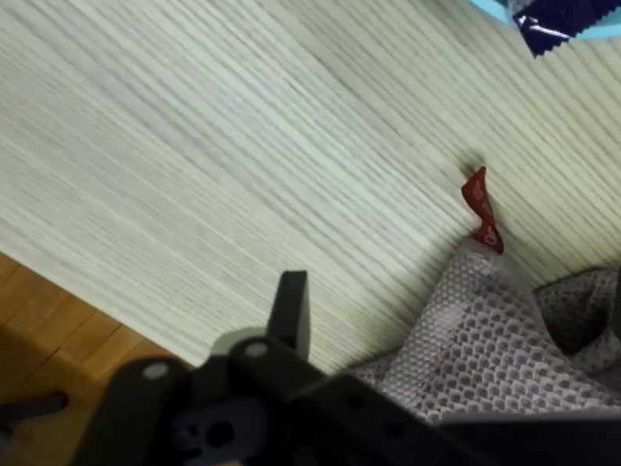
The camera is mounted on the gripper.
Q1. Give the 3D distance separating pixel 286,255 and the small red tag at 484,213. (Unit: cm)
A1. Looks like 9.1 cm.

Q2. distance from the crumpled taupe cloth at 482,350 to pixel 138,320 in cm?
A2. About 16.9 cm.

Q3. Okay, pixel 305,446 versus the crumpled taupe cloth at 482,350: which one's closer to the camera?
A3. Going with pixel 305,446.

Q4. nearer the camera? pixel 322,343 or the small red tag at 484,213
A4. The small red tag at 484,213 is nearer the lens.

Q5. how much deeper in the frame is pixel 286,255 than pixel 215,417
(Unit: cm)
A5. 15.0 cm behind.

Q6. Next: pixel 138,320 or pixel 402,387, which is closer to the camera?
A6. That's pixel 402,387.

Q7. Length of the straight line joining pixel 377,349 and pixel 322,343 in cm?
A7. About 2.8 cm, straight-line.

